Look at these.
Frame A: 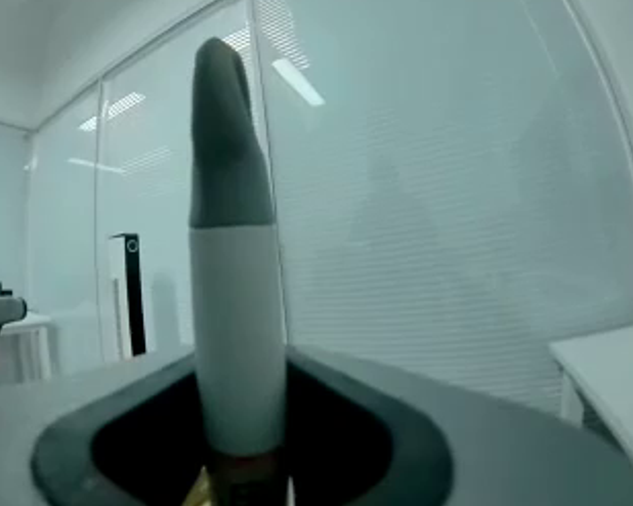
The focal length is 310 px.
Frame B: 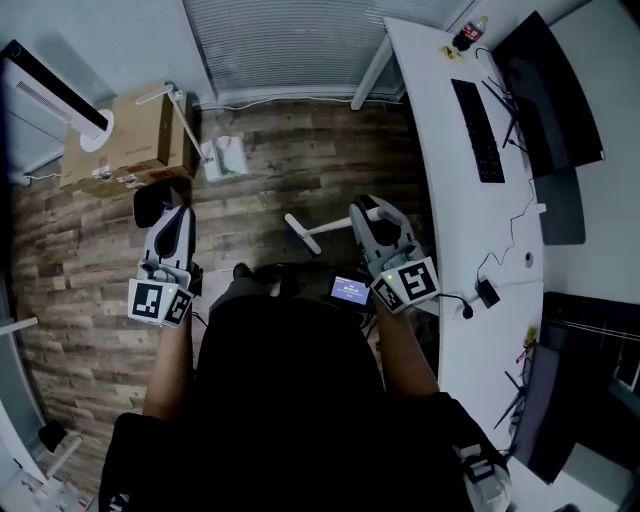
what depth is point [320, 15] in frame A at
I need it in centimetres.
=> 98.0 centimeters
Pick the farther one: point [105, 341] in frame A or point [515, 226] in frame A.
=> point [105, 341] in frame A
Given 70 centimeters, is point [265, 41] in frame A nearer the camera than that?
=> no
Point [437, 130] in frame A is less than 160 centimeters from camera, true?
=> yes
